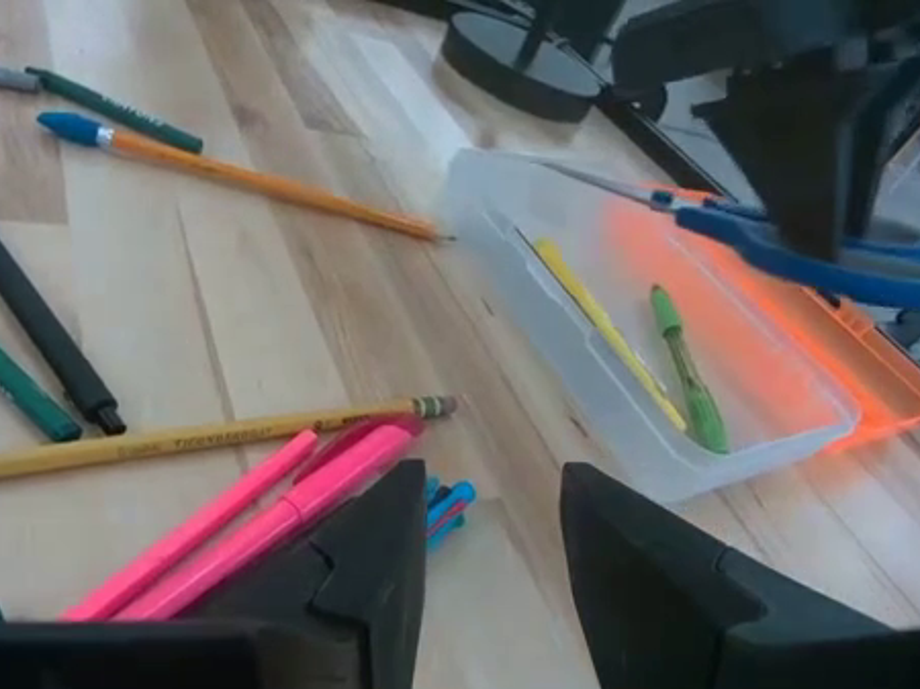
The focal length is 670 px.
Prompt: Horizontally in the image, which side of the black pen located at (93, 399) is the gripper on?
Response: right

Prompt: Picture the gripper moving 6 centimetres forward the way it points: would its fingertips end up short of the black pen located at (93, 399)? (yes/no)
Response: yes

